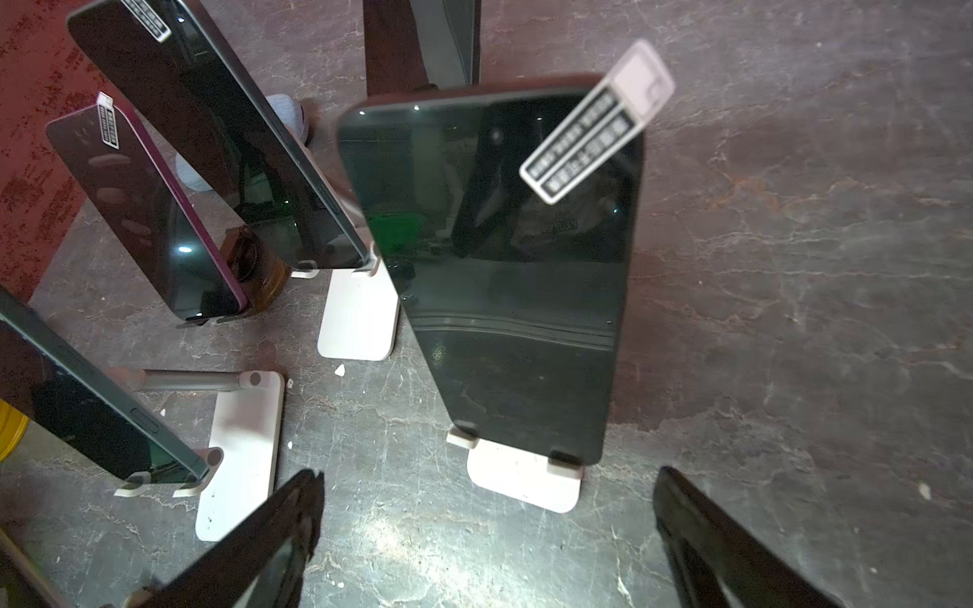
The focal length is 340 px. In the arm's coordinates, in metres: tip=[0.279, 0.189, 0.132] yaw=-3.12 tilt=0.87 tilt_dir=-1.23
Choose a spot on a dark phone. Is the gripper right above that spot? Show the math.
Dark phone: pixel (508, 269)
Spot straight below the gripper: (546, 457)
Gap right in the image ≈ 0.015 m (measured in the arm's xy plane; from this camera angle, the point appears left of the landing spot)
Gap up in the image ≈ 0.052 m
Image right, in the arm's axes = (cos(yaw), sin(yaw)) = (cos(-3.12), sin(-3.12)) = (-1.000, -0.022)
Image up, in the arm's axes = (-sin(yaw), cos(yaw)) = (0.022, -1.000)
Move = gap right × image right + gap up × image up = 0.015 × (-1.000, -0.022) + 0.052 × (0.022, -1.000) = (-0.014, -0.052) m
New position = tip + move = (0.279, 0.189) + (-0.014, -0.052) = (0.265, 0.137) m
Distance to move = √((-0.014)² + (-0.052)²) = 0.054 m
Lined up (within 0.02 m)? 0.054 ≥ 0.02, so no
